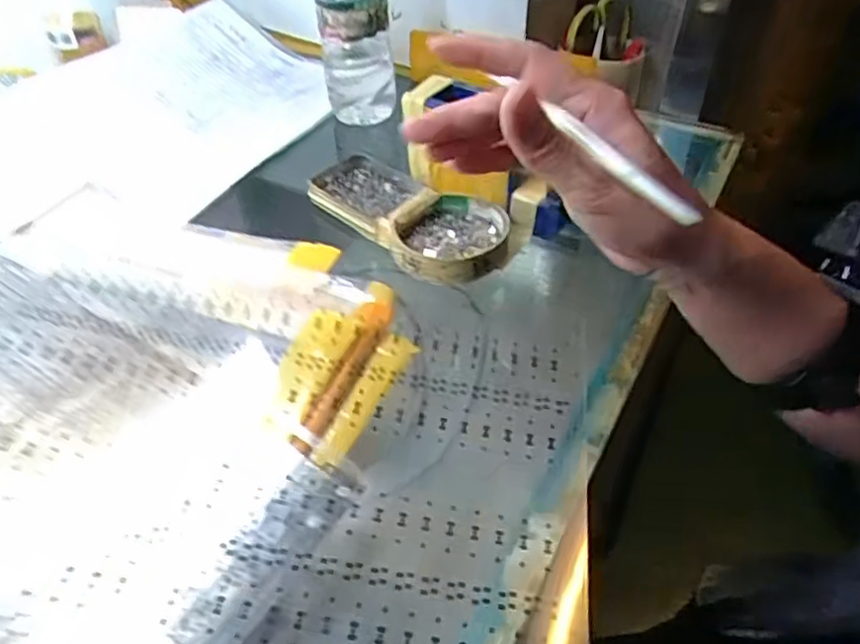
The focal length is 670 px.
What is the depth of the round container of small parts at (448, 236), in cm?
49.2
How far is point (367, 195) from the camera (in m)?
0.53
